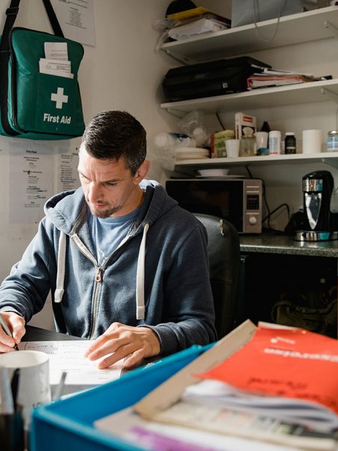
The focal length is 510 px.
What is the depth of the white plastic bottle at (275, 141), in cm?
264.6
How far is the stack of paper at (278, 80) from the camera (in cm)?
257.8
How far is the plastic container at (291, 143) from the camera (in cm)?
261.1
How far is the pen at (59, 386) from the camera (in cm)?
79.0
